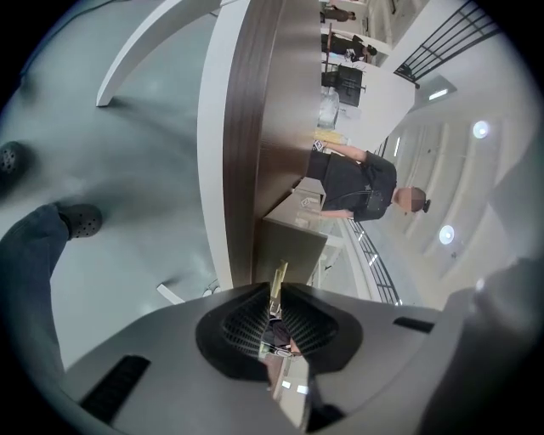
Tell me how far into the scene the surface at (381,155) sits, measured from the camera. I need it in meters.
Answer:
3.99 m
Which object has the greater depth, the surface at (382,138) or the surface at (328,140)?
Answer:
the surface at (382,138)
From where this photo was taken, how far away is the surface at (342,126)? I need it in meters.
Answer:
2.84 m
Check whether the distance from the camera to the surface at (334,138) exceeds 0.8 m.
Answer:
no
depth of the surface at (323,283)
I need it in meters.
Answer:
4.45 m
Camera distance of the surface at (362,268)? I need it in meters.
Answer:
2.48 m
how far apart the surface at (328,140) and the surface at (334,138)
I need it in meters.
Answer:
0.03 m
